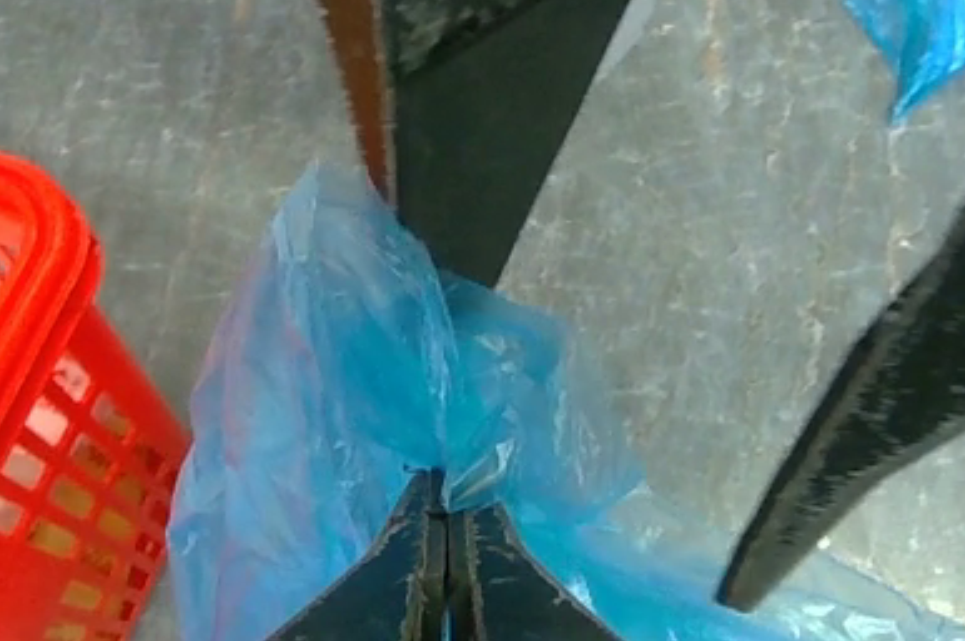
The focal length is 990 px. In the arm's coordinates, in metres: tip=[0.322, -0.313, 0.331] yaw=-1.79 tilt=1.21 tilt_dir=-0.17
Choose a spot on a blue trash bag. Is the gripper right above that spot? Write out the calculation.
Blue trash bag: pixel (359, 366)
Spot straight below the gripper: (447, 497)
Error right in the image ≈ -0.011 m
Error up in the image ≈ 0.016 m
Image right, in the arm's axes = (cos(yaw), sin(yaw)) = (cos(-1.79), sin(-1.79)) = (-0.217, -0.976)
Image up, in the arm's axes = (-sin(yaw), cos(yaw)) = (0.976, -0.217)
Move = error right · image right + error up · image up = -0.011 · (-0.217, -0.976) + 0.016 · (0.976, -0.217) = (0.018, 0.007) m
Target = tip + move = (0.322, -0.313) + (0.018, 0.007) = (0.340, -0.306) m
Distance to move = √(0.018² + 0.007²) = 0.019 m
Lined up (within 0.02 m)? 0.019 < 0.02, so yes
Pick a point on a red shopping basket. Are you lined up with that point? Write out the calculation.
Red shopping basket: pixel (13, 542)
Spot straight below the gripper: (447, 497)
Error right in the image ≈ -0.155 m
Error up in the image ≈ 0.020 m (measured in the arm's xy plane; from this camera angle, the point appears below the landing spot)
Image right, in the arm's axes = (cos(yaw), sin(yaw)) = (cos(-1.79), sin(-1.79)) = (-0.217, -0.976)
Image up, in the arm's axes = (-sin(yaw), cos(yaw)) = (0.976, -0.217)
Move = error right · image right + error up · image up = -0.155 · (-0.217, -0.976) + 0.020 · (0.976, -0.217) = (0.053, 0.147) m
Target = tip + move = (0.322, -0.313) + (0.053, 0.147) = (0.375, -0.166) m
Distance to move = √(0.053² + 0.147²) = 0.156 m
Lined up (within 0.02 m)? 0.156 ≥ 0.02, so no
